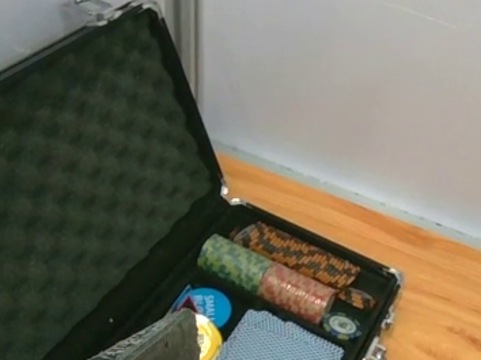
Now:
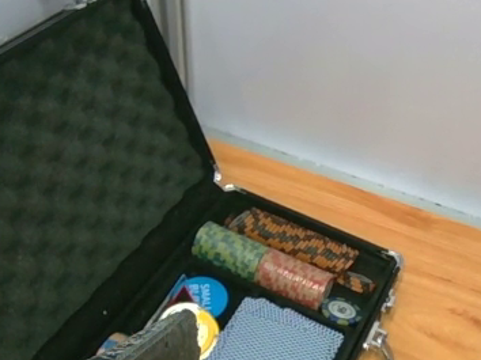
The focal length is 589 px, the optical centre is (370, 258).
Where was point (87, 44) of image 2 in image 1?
[106, 59]
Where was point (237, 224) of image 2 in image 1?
[242, 238]
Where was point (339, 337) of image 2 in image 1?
[339, 351]
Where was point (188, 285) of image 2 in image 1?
[192, 296]
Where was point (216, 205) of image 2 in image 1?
[222, 218]
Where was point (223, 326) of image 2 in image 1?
[226, 337]
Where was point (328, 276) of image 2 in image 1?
[330, 291]
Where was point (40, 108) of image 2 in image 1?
[58, 119]
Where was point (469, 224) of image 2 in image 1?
[468, 245]
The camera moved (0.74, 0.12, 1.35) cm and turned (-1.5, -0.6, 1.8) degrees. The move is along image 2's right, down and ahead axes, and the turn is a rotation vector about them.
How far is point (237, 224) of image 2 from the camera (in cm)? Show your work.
In image 1: (242, 238)
Lens distortion: small
With the camera's turn undone = (242, 238) rotated by (1.5, 0.6, -1.8) degrees = (247, 227)
Disparity in x = 247 − 237 = 10 px
Pixels from centre = 247 − 370 = -123 px
Depth = (focal length × move right − pixels from centre × move ahead) / disparity = (589 × 0.74 − (-123) × 1.35) / 10 = (435.86 − (-166.05)) / 10 = 601.91 / 10 = 60.2 cm
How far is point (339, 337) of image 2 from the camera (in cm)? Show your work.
In image 1: (339, 351)
Lens distortion: small
With the camera's turn undone = (339, 351) rotated by (1.5, 0.6, -1.8) degrees = (348, 336)
Disparity in x = 348 − 339 = 9 px, too small to triangulate
Estimated depth ≈ 53.6 cm
